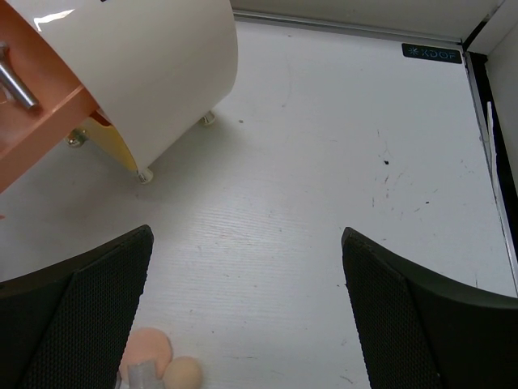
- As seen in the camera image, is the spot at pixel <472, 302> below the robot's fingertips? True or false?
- true
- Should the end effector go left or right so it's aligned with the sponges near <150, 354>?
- left
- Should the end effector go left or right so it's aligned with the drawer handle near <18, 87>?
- left
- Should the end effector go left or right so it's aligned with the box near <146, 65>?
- left
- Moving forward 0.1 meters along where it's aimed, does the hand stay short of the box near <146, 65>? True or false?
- true
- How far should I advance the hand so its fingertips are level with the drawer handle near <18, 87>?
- 162 millimeters
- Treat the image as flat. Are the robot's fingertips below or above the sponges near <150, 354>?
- above
